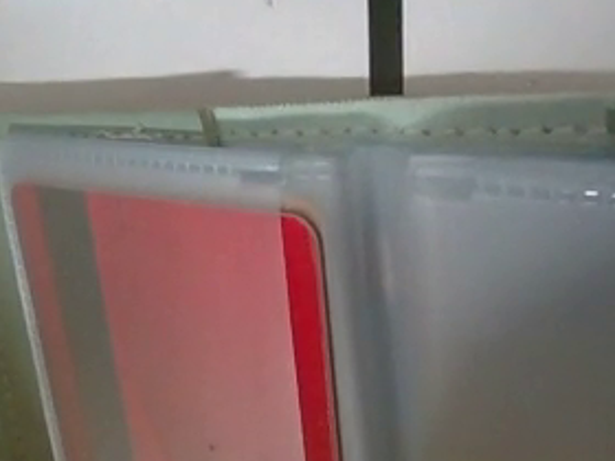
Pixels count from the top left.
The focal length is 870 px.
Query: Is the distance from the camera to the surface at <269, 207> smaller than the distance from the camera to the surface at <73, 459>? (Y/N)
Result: Y
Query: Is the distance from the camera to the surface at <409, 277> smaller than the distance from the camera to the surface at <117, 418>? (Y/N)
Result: Y
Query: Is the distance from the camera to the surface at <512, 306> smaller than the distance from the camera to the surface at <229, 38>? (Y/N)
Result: Y
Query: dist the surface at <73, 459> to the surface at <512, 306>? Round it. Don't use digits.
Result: Eight centimetres
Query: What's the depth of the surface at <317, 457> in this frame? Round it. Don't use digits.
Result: Nine centimetres
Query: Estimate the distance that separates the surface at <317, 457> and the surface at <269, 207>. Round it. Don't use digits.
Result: Three centimetres
